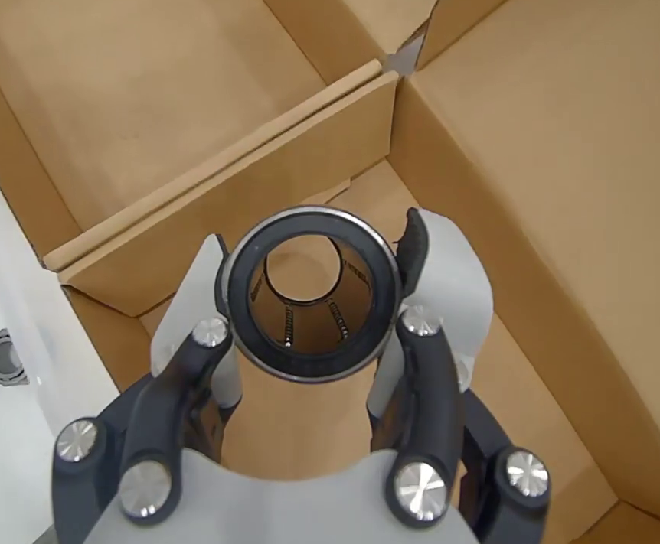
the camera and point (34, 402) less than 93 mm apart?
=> no
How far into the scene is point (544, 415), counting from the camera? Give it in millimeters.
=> 258
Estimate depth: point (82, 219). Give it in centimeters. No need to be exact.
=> 23
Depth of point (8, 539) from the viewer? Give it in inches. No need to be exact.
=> 9
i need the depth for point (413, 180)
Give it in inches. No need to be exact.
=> 9
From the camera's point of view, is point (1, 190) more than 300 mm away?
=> no
